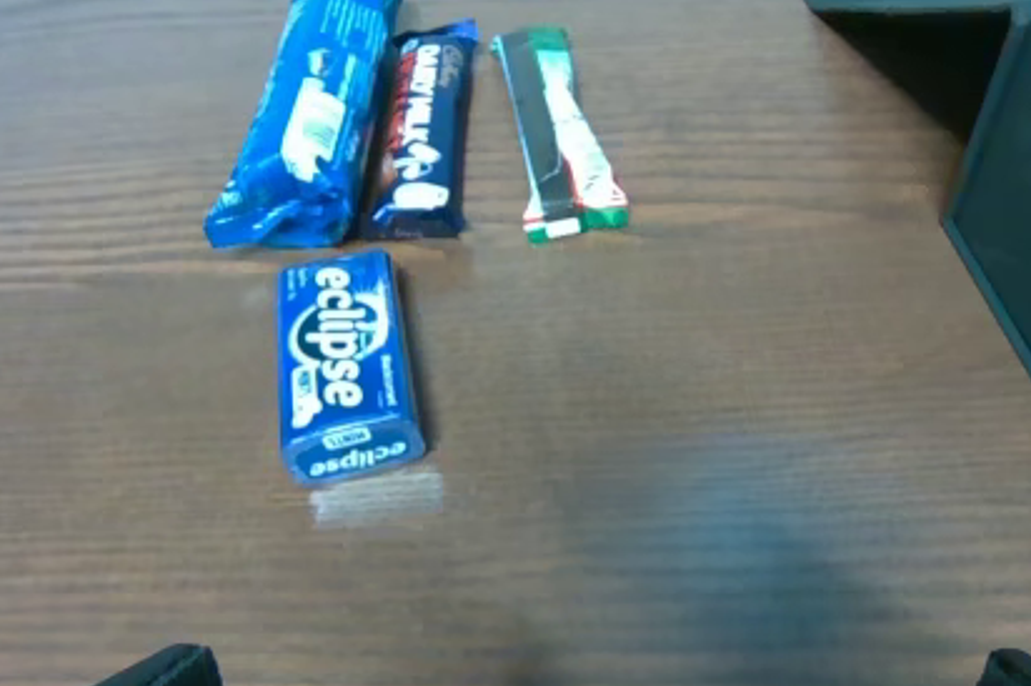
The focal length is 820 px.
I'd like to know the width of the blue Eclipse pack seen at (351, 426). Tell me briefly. Somewhere near 1.5 inches.
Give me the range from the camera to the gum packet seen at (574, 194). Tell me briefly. About 12.0 inches from the camera.
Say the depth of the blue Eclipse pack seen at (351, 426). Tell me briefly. 9.2 inches, roughly.
